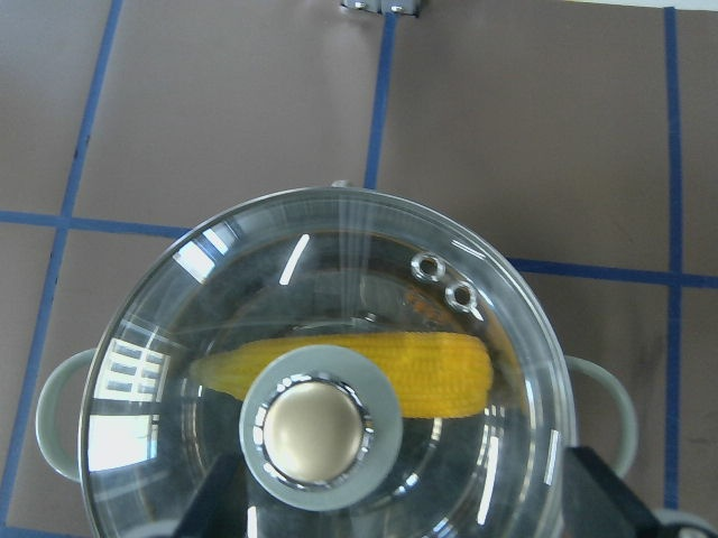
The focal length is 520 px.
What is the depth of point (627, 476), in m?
0.368
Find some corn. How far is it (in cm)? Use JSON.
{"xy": [440, 372], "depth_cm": 29.3}
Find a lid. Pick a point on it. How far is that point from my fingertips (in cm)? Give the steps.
Where the fingertips would meet: at (400, 460), depth ~ 16.0 cm
Lid: at (330, 364), depth ~ 21.9 cm
Ahead = object depth - fingertip depth = 21.9 - 16.0 = 5.9 cm
Right of the fingertips ~ -2.6 cm
Down from the fingertips ~ -1.8 cm
Distance = sqrt(ahead**2 + right**2 + down**2) = sqrt(5.9**2 + (-2.6)**2 + (-1.8)**2) = 6.7 cm
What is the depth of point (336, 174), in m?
0.420
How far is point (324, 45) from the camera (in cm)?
44.3
